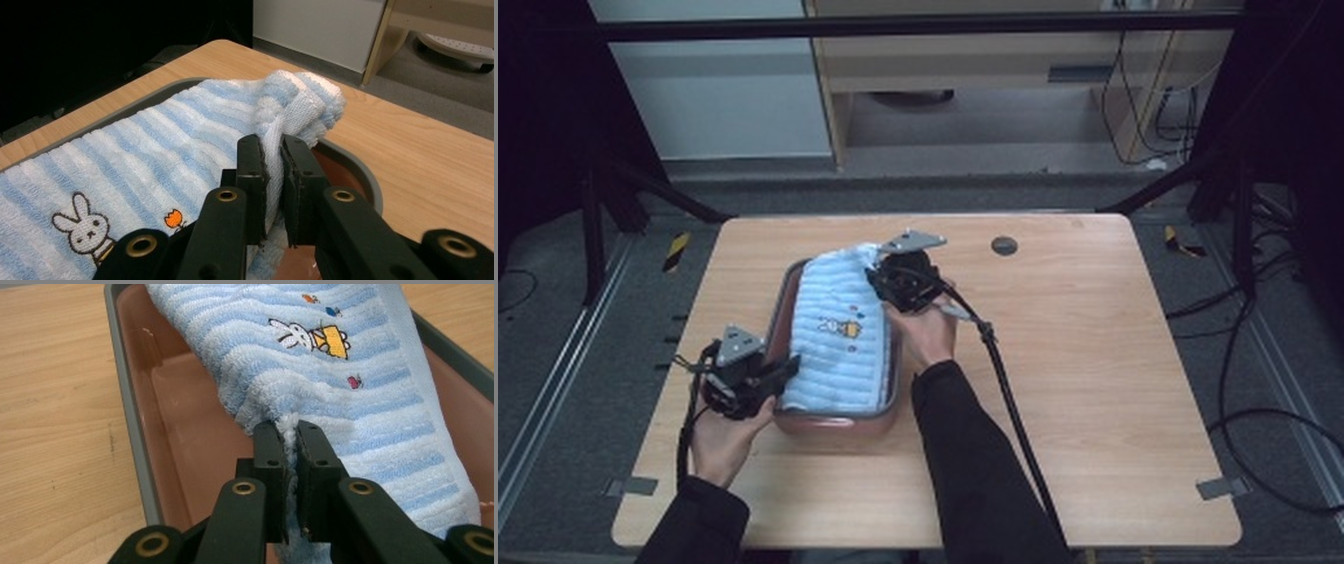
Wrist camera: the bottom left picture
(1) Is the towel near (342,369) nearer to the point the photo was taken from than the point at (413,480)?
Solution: no
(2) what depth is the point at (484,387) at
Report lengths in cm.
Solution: 15.7 cm
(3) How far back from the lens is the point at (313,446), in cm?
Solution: 8.8 cm
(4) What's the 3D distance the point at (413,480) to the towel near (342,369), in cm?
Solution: 6.5 cm
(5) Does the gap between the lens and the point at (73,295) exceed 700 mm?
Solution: no
